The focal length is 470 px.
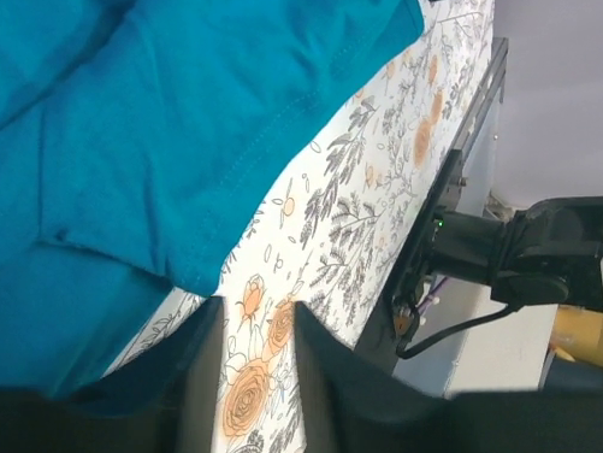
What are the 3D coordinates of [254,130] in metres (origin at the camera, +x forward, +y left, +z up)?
(0.156, 0.016, 0.031)

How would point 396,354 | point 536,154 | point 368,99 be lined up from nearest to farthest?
1. point 368,99
2. point 396,354
3. point 536,154

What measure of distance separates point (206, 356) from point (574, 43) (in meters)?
0.62

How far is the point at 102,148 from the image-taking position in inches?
4.17

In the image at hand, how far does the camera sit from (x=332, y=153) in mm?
260

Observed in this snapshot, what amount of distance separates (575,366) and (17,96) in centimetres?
269.8

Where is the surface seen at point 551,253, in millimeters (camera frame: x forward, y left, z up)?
(381, -193, -21)

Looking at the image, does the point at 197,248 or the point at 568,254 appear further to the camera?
the point at 568,254

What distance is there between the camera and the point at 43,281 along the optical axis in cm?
10.7

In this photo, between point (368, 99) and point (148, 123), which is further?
point (368, 99)

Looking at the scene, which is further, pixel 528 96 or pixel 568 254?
pixel 528 96

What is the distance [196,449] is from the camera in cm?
8.7

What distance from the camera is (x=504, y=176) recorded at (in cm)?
74.9

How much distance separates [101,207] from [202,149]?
39 millimetres

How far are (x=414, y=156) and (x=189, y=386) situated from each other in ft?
1.12

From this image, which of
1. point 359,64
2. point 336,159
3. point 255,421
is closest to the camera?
point 359,64

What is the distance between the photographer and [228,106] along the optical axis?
0.466 ft

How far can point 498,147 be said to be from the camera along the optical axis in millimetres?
717

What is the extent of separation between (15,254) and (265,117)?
0.294ft

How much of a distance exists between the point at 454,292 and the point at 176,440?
1.987 feet

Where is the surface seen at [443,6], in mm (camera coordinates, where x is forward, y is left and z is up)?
(376, -107, 166)

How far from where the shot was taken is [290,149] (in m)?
0.18

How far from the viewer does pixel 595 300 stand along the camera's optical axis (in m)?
0.39
